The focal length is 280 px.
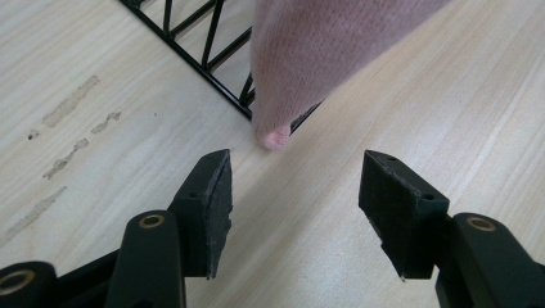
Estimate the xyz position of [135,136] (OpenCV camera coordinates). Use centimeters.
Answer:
(-7.8, -1.0, 15.9)

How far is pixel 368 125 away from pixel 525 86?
0.115 m

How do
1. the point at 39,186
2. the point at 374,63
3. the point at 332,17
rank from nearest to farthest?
the point at 332,17 < the point at 39,186 < the point at 374,63

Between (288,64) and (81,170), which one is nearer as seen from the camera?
(288,64)

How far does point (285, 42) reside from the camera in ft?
0.264

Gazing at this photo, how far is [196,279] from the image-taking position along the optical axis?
0.146 metres

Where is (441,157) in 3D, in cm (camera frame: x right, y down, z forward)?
(10.4, 0.2, 17.1)

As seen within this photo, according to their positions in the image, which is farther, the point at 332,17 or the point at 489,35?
the point at 489,35

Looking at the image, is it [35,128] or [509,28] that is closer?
[35,128]

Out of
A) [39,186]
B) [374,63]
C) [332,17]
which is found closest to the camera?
[332,17]

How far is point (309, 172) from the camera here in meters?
0.163

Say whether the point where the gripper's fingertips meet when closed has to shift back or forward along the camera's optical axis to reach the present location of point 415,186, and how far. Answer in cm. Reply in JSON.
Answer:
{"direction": "back", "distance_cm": 3.8}

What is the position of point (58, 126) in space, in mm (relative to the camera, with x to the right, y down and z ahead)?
(-122, -16, 157)

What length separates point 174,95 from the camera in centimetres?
16.6

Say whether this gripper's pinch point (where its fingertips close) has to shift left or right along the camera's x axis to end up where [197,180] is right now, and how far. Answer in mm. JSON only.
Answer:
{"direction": "left", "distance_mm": 31}

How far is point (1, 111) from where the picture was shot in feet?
0.516

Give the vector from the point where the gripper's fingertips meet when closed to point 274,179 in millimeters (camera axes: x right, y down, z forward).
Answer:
(-9, 7, 47)

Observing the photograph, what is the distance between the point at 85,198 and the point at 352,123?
0.518 feet

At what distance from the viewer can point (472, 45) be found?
0.625ft

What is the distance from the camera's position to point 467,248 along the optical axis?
59 mm

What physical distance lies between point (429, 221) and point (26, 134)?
0.653ft

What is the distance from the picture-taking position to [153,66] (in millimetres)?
169

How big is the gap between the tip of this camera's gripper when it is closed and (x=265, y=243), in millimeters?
58

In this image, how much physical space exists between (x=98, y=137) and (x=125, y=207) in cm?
4.3

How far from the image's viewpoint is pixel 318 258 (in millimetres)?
153

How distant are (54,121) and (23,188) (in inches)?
1.55

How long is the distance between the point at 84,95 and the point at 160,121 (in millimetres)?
47
